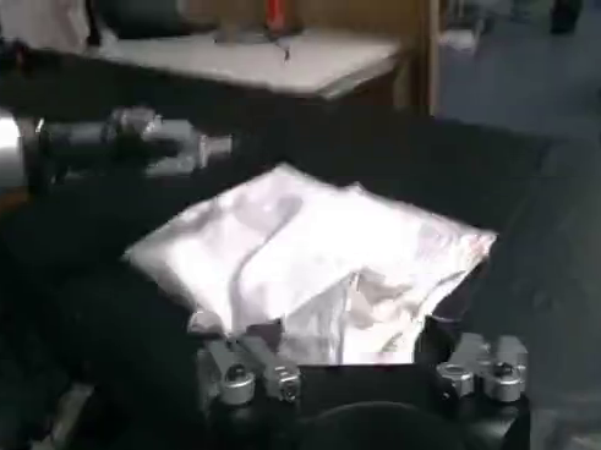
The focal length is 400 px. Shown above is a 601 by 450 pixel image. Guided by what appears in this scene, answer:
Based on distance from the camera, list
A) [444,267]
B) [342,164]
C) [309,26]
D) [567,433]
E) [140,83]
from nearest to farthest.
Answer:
1. [567,433]
2. [444,267]
3. [342,164]
4. [140,83]
5. [309,26]

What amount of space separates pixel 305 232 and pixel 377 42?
1.065 meters

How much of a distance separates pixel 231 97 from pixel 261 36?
0.743 meters

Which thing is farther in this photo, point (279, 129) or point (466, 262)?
point (279, 129)

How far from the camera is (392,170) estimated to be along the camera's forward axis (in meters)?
0.554

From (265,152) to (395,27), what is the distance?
1034 millimetres

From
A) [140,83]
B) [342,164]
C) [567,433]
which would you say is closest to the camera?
[567,433]

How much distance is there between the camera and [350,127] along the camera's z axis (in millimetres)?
690

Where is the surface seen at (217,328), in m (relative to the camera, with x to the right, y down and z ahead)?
(-0.067, 0.085, 0.334)

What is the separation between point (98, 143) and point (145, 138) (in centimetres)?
4.3

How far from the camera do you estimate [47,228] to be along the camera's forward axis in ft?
1.783

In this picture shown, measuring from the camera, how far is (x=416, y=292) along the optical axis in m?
0.341

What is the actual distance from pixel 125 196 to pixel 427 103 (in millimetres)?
972

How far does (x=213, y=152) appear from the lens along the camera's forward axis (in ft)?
1.266

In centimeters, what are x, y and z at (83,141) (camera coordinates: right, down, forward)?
(-18.9, -7.4, 36.9)

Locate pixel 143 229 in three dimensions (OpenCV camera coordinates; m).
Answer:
(-0.192, 0.005, 0.512)

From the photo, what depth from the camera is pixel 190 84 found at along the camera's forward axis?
1018 mm

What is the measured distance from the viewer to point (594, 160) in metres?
0.502

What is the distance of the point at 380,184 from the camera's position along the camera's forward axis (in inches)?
20.90

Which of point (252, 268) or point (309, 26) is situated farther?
point (309, 26)

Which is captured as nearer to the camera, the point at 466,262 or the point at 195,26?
the point at 466,262

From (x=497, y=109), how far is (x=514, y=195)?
9.150 feet

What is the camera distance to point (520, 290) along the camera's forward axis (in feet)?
1.131
